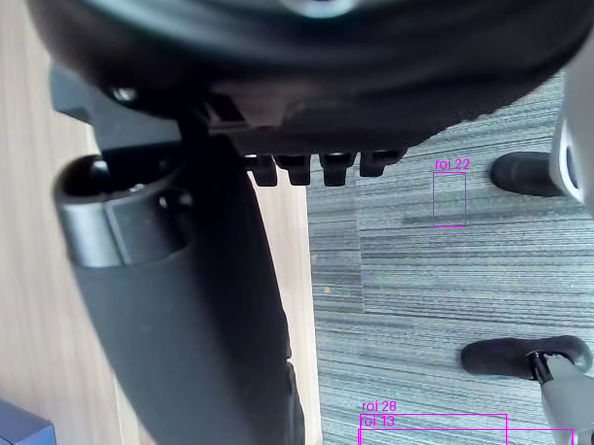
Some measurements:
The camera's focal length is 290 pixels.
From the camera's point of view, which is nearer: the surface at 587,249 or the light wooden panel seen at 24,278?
The light wooden panel seen at 24,278
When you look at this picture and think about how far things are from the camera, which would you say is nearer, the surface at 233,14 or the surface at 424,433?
The surface at 233,14
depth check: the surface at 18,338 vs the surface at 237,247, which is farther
The surface at 18,338
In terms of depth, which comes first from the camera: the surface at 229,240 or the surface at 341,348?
The surface at 229,240
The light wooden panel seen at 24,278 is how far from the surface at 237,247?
36.8 centimetres
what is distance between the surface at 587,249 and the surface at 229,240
61.8 centimetres
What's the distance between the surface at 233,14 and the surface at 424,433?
74.7 centimetres
